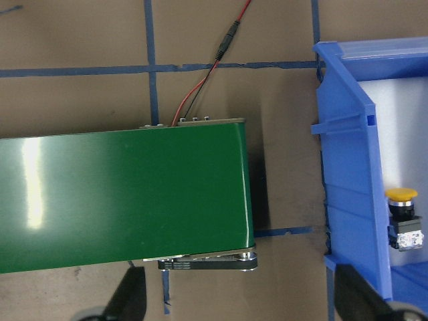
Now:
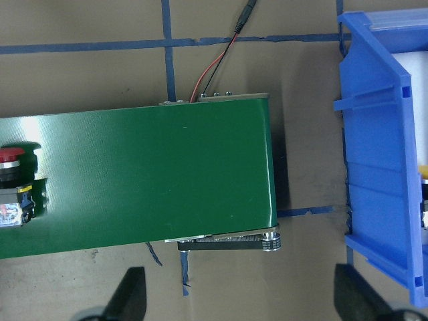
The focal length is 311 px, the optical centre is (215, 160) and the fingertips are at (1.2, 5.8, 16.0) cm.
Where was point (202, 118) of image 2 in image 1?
[181, 141]
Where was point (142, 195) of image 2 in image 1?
[125, 215]
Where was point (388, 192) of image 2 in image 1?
[360, 214]
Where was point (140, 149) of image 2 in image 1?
[122, 171]
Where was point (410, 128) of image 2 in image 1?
[376, 154]
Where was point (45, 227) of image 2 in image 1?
[30, 244]
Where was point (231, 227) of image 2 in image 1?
[209, 246]
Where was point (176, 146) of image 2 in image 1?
[156, 168]
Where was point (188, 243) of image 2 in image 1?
[168, 262]
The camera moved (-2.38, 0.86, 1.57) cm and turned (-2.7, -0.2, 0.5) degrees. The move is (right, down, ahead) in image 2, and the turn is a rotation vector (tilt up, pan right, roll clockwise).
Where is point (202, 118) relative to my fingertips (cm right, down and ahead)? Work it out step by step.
In image 1: (181, 141)
Lens distortion: small
Corrected for the turn = (181, 141) rotated by (2.7, 0.2, -0.5) degrees = (182, 127)
Parallax in x = 182 - 202 = -20 px
Pixels from centre = 182 - 215 = -33 px
Depth = (focal length * move right - pixels from centre * move ahead) / parallax = (311 * (-2.38) - (-33) * 1.57) / (-20) = (-740.18 - (-51.81)) / (-20) = -688.37 / (-20) = 34.4 cm
Right of the camera = (x - centre x) * depth / focal length = (202 - 215) * 34.4 / 311 = -1.4 cm
Down from the camera = (y - centre y) * depth / focal length = (118 - 160) * 34.4 / 311 = -4.6 cm
From the fingertips = (right, down, depth) - fingertips = (-1.4, -4.6, 34.4) - (1.2, 5.8, 16.0) = (-2.6, -10.4, 18.4) cm
Would closing now pinch that exact spot? no
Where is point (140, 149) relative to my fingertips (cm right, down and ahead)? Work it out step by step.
In image 1: (122, 171)
Lens distortion: small
Corrected for the turn = (122, 171) rotated by (2.7, 0.2, -0.5) degrees = (123, 157)
Parallax in x = 123 - 140 = -17 px
Pixels from centre = 123 - 215 = -92 px
Depth = (focal length * move right - pixels from centre * move ahead) / parallax = (311 * (-2.38) - (-92) * 1.57) / (-17) = (-740.18 - (-144.44)) / (-17) = -595.74 / (-17) = 35.0 cm
Right of the camera = (x - centre x) * depth / focal length = (140 - 215) * 35.0 / 311 = -8.4 cm
Down from the camera = (y - centre y) * depth / focal length = (149 - 160) * 35.0 / 311 = -1.2 cm
From the fingertips = (right, down, depth) - fingertips = (-8.4, -1.2, 35.0) - (1.2, 5.8, 16.0) = (-9.6, -7.0, 19.0) cm
Would closing now pinch that exact spot? no
